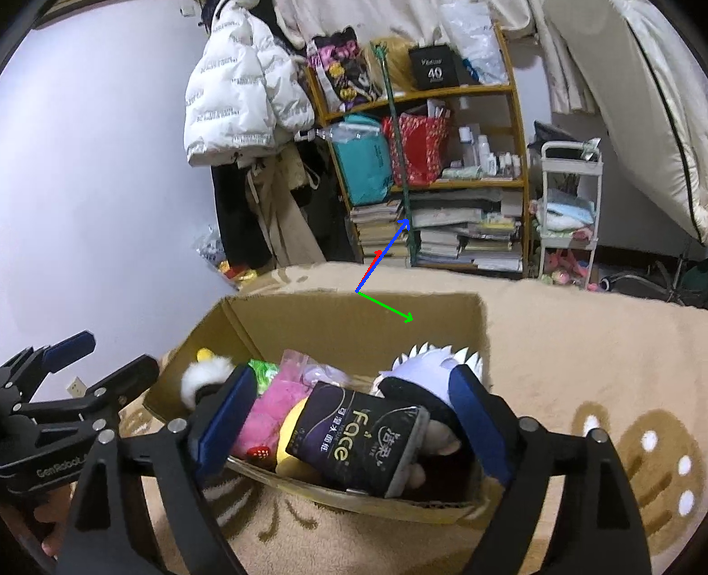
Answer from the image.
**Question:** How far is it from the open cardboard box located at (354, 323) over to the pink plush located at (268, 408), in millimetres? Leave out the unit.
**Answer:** 103

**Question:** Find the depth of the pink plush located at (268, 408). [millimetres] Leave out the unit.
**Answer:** 208

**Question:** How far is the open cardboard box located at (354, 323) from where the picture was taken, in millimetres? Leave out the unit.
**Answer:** 235

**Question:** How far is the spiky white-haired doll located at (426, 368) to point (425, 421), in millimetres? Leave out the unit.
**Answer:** 40

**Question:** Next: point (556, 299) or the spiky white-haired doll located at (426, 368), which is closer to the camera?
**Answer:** spiky white-haired doll located at (426, 368)

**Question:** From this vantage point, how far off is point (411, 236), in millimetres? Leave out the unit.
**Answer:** 919

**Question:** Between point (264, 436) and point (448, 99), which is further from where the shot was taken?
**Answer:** point (448, 99)

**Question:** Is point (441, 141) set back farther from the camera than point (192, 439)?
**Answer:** Yep.

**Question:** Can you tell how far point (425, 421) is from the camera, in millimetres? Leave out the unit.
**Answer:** 117

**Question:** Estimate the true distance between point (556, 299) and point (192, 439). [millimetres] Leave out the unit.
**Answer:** 407

